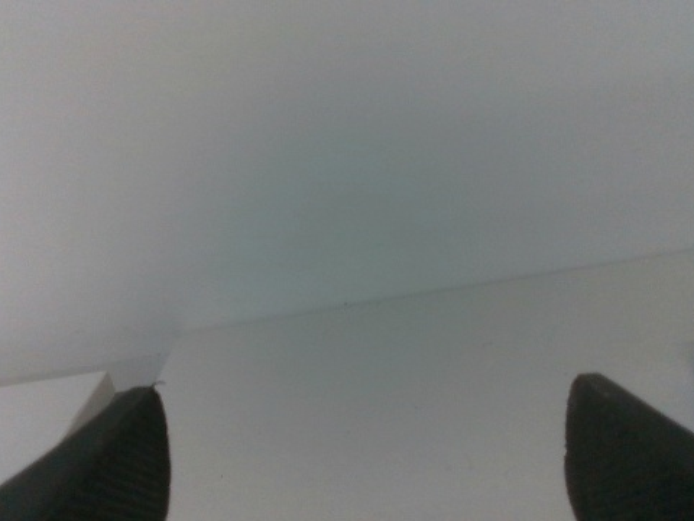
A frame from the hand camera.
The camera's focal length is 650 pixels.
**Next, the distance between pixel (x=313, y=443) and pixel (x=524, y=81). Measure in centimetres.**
My estimate is 35.9 centimetres.

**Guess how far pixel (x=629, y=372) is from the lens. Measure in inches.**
Approximately 18.1 inches.

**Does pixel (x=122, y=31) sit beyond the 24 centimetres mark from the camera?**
Yes

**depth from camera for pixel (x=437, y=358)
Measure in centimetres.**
It's roughly 52.4 centimetres from the lens.

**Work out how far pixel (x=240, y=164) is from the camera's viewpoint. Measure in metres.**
Depth: 0.603 metres.

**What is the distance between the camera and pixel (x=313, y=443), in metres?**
About 0.452 metres.

